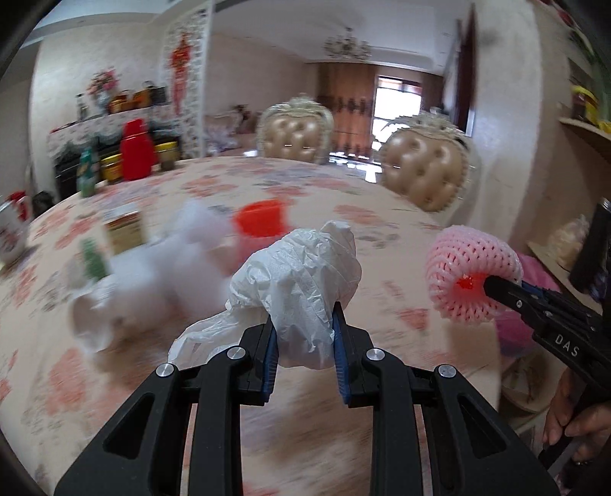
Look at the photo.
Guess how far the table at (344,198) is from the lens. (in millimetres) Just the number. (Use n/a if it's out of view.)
578
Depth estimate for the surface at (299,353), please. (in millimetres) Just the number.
99
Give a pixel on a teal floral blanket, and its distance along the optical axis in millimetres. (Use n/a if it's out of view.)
n/a
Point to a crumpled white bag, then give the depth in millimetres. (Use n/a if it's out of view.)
(302,290), 110 mm
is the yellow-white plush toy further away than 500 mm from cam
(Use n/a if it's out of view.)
n/a
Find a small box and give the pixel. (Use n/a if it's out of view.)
(124,229)
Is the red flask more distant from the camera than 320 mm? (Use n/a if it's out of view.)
yes
